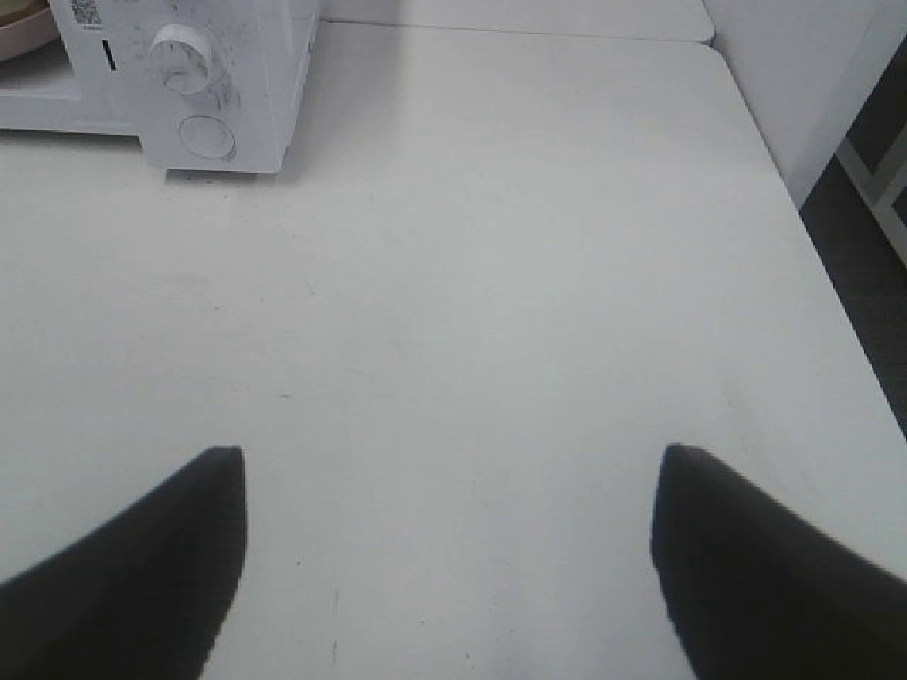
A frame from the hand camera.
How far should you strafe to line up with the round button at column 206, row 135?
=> For the round button at column 206, row 135: 15.9 cm to the left.
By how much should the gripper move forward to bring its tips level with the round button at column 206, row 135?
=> Looks like 39.5 cm.
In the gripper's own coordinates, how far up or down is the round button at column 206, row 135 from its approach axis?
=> 1.3 cm up.
